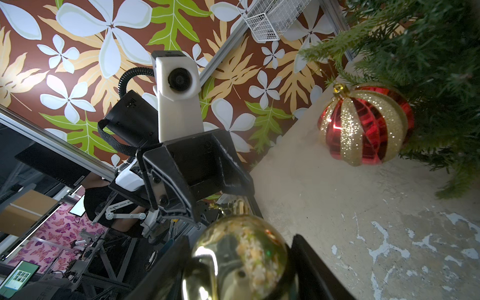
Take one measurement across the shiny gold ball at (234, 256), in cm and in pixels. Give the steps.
Physical size: about 4.5 cm
Edge pixels: (191, 256), (289, 256)
Size in the image = 289 - 191 = 98 px
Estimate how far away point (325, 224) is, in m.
0.415
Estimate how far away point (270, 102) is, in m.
0.745
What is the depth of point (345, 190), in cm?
42.6
